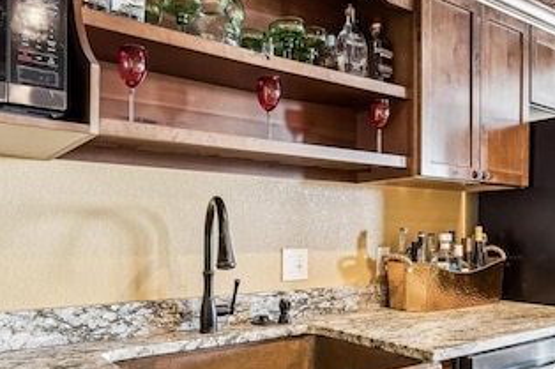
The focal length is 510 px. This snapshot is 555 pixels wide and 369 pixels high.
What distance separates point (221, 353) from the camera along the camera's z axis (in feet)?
5.03

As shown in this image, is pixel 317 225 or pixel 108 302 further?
pixel 317 225

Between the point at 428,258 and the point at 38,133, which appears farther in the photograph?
the point at 428,258

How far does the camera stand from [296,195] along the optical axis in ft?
6.47

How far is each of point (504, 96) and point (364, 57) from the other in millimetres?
719

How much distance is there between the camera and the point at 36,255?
55.6 inches

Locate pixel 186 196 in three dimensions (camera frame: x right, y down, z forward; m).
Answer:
(-0.31, 0.05, 1.71)

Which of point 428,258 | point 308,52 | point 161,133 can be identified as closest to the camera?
point 161,133

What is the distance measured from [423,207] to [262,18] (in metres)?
1.12

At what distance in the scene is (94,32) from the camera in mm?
1364

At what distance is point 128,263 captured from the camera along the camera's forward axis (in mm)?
1567

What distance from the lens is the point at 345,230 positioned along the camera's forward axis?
2.10m

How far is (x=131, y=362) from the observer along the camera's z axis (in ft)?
4.43

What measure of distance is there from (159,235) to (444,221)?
1452 mm

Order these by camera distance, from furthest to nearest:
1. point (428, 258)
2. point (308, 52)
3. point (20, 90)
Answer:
point (428, 258)
point (308, 52)
point (20, 90)

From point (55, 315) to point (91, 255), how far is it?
0.67 feet

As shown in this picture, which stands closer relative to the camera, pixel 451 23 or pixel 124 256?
pixel 124 256

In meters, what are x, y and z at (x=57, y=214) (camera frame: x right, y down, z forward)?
(-0.64, 0.09, 1.47)

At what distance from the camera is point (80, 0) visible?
1.21 m

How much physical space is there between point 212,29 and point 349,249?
1.00 metres

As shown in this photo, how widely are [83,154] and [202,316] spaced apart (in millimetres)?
610

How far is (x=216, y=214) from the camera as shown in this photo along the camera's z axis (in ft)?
5.31

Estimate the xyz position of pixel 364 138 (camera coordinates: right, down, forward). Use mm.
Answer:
(344, -172, 2118)
